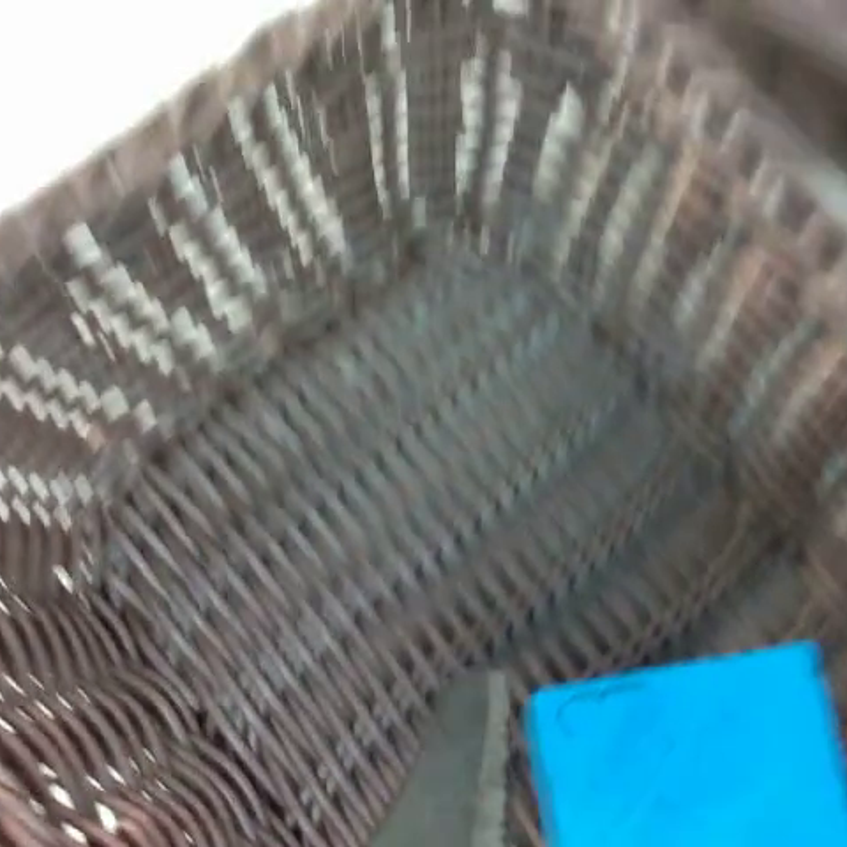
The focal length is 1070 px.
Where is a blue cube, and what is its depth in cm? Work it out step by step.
Pixel: (719, 750)
Opposite edges: (538, 795), (839, 743)
Span in pixels = √((839 - 538)² + (795 - 743)²) = 305 px
Physical span ≈ 5.2 cm
Distance = focal length · physical span / span in pixels = 1070 · 5.2 / 305 = 18.2 cm
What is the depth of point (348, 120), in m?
0.231
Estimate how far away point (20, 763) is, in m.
0.190
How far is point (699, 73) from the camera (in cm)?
21.9
